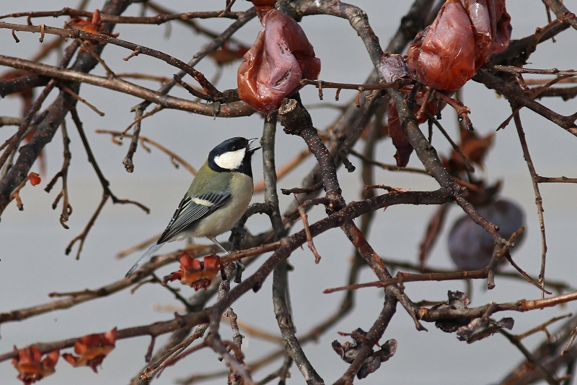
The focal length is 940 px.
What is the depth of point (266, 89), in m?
0.662
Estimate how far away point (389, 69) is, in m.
0.664
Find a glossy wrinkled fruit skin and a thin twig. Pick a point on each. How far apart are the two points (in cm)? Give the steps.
Glossy wrinkled fruit skin: pixel (275, 62), depth ≈ 66.3 cm
Thin twig: pixel (536, 196), depth ≈ 65.8 cm
Difference in the image plane ≈ 20.5 cm
Depth difference = 66.3 - 65.8 = 0.5 cm
Total distance = √(difference in the image plane² + depth difference²) = √(20.5² + 0.5²) = 20.5 cm
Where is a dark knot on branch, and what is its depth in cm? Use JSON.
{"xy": [294, 117], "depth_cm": 65.0}
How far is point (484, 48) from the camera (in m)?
0.638
